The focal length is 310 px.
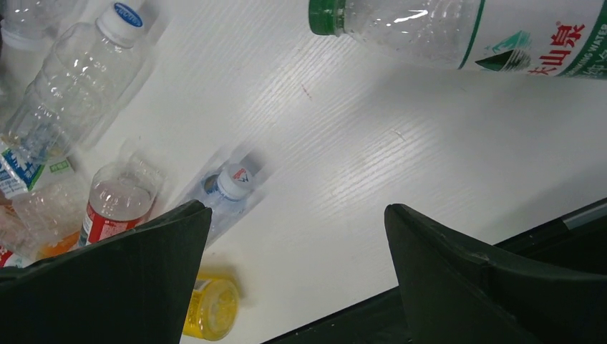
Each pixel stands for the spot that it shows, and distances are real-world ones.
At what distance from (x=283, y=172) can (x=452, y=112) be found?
160mm

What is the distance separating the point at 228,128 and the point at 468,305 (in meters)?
0.271

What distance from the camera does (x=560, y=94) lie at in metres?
0.217

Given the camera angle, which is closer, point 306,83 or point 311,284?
point 306,83

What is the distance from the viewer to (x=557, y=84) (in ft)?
0.705

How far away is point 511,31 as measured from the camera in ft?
0.529

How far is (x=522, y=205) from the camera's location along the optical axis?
10.00 inches

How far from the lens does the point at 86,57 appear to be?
276mm

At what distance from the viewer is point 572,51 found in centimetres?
15.9

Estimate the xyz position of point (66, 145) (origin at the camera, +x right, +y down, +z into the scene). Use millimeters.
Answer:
(-284, -30, 370)

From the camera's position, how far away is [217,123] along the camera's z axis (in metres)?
0.312

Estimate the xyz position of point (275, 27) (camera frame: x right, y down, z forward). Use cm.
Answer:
(-2.1, -12.0, 25.8)

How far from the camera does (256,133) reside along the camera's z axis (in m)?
0.303

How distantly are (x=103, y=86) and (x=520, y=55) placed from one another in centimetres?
34.5

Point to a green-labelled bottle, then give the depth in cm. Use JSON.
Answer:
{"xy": [466, 29], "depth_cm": 16.8}

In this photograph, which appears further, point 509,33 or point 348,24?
point 348,24

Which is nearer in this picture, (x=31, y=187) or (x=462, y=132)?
(x=462, y=132)

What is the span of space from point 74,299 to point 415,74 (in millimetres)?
245
